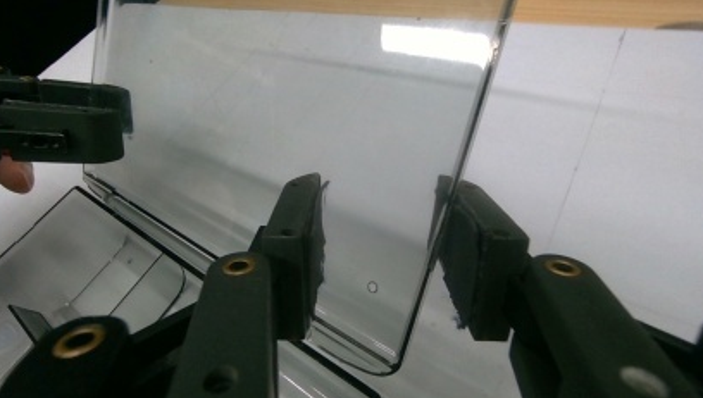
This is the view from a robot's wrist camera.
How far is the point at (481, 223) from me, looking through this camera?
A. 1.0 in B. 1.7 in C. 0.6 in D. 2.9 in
D.
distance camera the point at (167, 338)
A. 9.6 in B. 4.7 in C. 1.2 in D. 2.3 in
D.
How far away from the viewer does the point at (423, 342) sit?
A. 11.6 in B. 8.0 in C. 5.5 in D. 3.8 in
C.
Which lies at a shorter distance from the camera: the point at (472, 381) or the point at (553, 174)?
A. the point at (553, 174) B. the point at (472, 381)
B.
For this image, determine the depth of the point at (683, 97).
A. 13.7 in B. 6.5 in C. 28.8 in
B.
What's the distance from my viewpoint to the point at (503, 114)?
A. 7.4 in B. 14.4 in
A.
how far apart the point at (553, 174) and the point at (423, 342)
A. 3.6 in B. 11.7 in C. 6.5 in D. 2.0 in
A.
